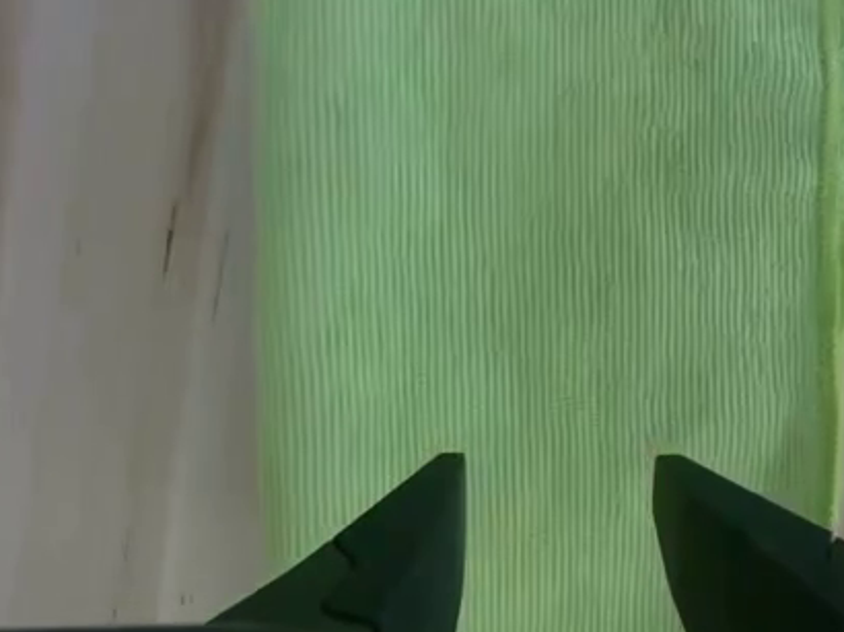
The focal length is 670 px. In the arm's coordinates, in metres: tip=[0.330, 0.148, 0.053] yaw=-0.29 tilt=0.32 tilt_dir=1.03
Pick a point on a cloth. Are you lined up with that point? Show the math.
Cloth: at (558, 248)
Going straight down, the gripper lands at: (537, 432)
Error right in the picture: about 0.005 m
Error up in the picture: about 0.047 m
Picture right, in the arm's axes = (cos(yaw), sin(yaw)) = (cos(-0.29), sin(-0.29)) = (0.958, -0.286)
Picture up, in the arm's axes = (-sin(yaw), cos(yaw)) = (0.286, 0.958)
Move = error right * picture right + error up * picture up = 0.005 * (0.958, -0.286) + 0.047 * (0.286, 0.958) = (0.018, 0.044) m
New position = tip + move = (0.330, 0.148) + (0.018, 0.044) = (0.348, 0.192) m
Length of the move = sqrt(0.018^2 + 0.044^2) = 0.048 m
Lined up (within 0.02 m)? 0.048 >= 0.02, so no
